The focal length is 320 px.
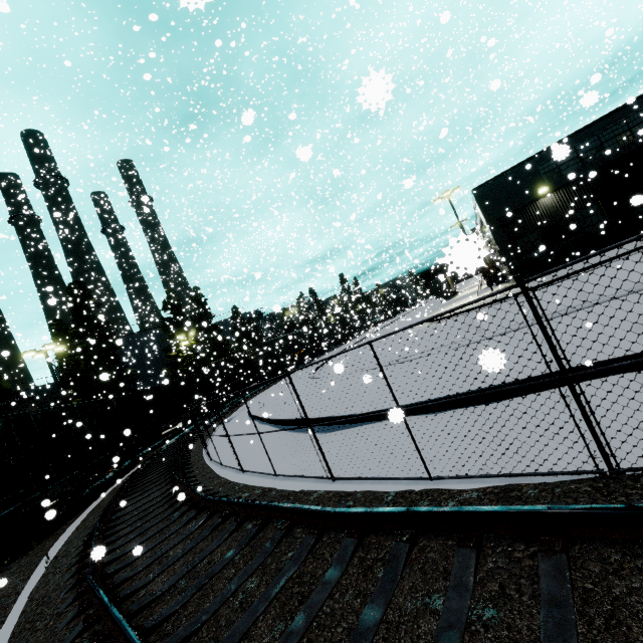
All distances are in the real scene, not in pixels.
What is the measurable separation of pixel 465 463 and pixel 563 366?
203 centimetres

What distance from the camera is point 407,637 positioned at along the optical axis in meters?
2.39

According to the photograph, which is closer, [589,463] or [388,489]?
[589,463]

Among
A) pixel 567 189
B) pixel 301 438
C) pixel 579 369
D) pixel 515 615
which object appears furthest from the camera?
pixel 567 189

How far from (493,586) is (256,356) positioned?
38.5 m

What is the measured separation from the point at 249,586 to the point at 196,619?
0.61 metres

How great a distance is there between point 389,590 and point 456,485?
1680 millimetres

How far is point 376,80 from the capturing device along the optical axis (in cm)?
81

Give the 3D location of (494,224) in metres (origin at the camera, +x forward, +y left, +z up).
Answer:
(23.41, -12.62, 7.06)

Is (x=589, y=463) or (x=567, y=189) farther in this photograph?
(x=567, y=189)

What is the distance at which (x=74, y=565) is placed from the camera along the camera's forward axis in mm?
6898

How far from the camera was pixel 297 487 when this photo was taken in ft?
20.1

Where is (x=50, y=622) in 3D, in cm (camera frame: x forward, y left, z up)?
(499, 420, -467)

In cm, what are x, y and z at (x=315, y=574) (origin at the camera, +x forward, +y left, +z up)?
(346, 6, -272)

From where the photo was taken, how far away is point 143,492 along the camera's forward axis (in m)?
10.9

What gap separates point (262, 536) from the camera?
4715mm

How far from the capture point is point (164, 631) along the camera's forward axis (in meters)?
3.63

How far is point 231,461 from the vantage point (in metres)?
10.4

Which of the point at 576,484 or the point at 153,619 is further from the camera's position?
the point at 153,619

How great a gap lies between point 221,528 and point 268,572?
6.92 ft

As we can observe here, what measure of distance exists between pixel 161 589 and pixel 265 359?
35169 mm

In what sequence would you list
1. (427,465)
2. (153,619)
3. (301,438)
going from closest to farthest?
(153,619) < (427,465) < (301,438)

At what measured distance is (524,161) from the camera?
22.1 meters
